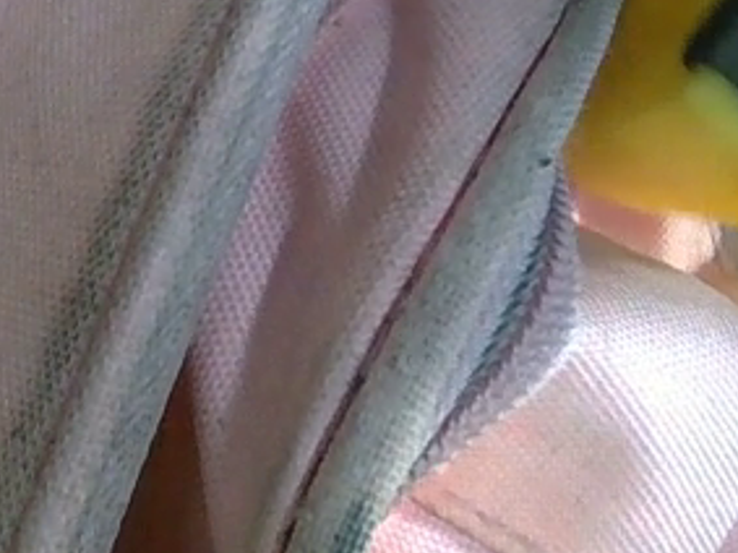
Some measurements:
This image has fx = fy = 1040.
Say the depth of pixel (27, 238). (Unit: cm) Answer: roughly 9.2 cm
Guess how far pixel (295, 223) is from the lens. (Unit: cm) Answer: roughly 8.8 cm
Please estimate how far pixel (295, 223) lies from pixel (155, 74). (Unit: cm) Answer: roughly 2.0 cm
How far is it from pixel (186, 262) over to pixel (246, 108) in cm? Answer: roughly 1.4 cm
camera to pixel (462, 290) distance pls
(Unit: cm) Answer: roughly 7.9 cm
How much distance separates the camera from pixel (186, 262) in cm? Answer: roughly 8.4 cm
